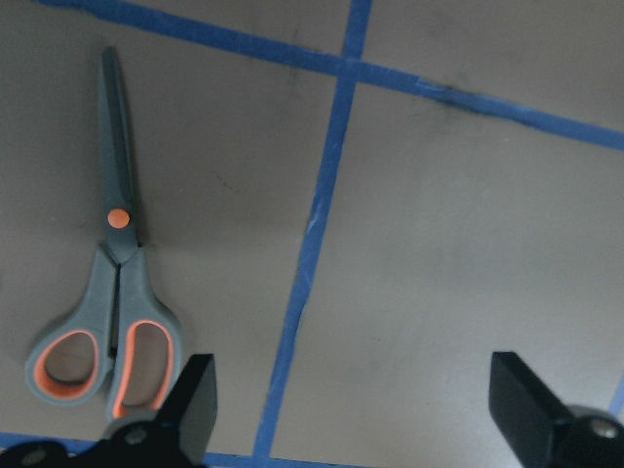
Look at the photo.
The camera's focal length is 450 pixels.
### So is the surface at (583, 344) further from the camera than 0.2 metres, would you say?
Yes

